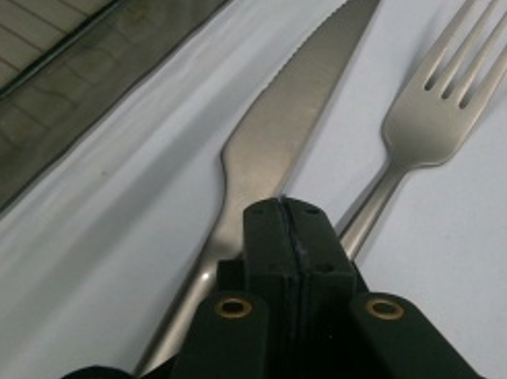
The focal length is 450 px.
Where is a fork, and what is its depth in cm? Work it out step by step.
Pixel: (440, 104)
Edge pixels: (401, 90), (466, 134)
Span in pixels = √((466 - 401)² + (134 - 90)²) = 78 px
Real span ≈ 2.4 cm
Distance from the camera = focal length · real span / span in pixels = 450 · 2.4 / 78 = 13.8 cm
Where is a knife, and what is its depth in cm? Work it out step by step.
Pixel: (266, 141)
Edge pixels: (222, 156), (280, 186)
Span in pixels = √((280 - 222)² + (186 - 156)²) = 65 px
Real span ≈ 1.9 cm
Distance from the camera = focal length · real span / span in pixels = 450 · 1.9 / 65 = 13.2 cm
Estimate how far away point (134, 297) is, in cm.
11.6
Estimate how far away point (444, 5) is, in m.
0.162
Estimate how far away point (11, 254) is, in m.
0.122
